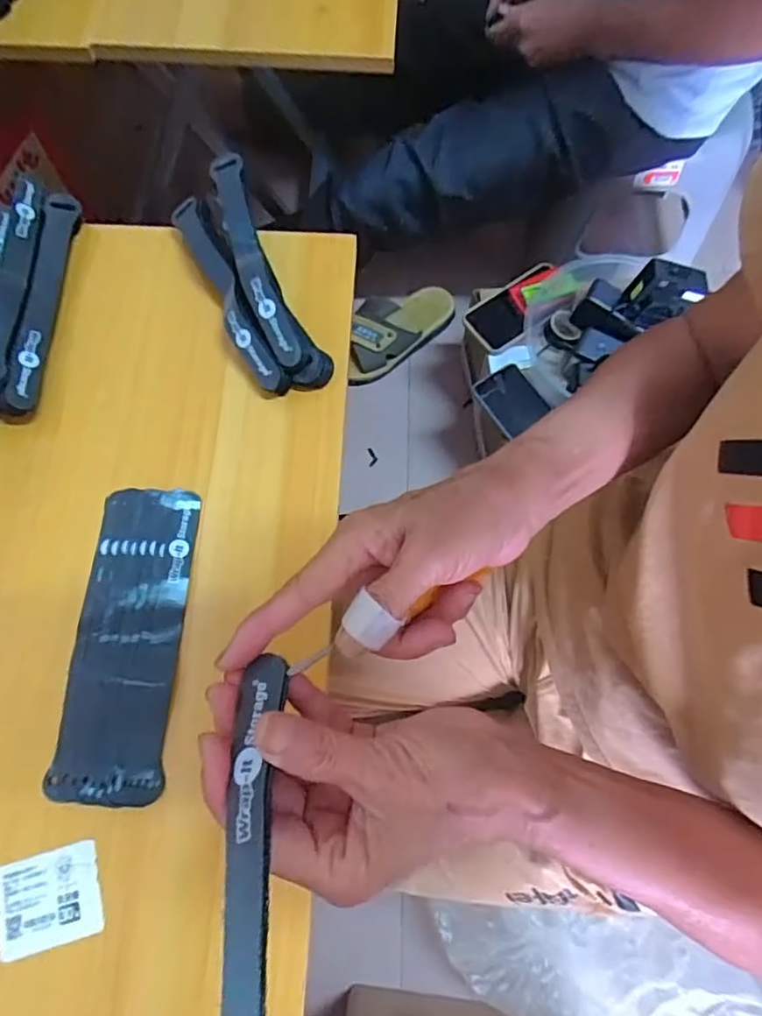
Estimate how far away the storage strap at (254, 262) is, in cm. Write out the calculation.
Endpoints: (213, 161), (315, 389)
Real size ≈ 19.2 cm
Size in pixels = √((315 − 213)² + (389 − 161)²) = 250 px
Focal length ≈ 570 px
Distance = focal length × real size / size in pixels = 570 × 19.2 / 250 = 43.8 cm
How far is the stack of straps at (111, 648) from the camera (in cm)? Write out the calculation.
Endpoints: (146, 488), (101, 807)
Real size ≈ 21.1 cm
Size in pixels = √((146 − 101)² + (807 − 488)²) = 322 px
Distance = focal length × real size / size in pixels = 570 × 21.1 / 322 = 37.4 cm
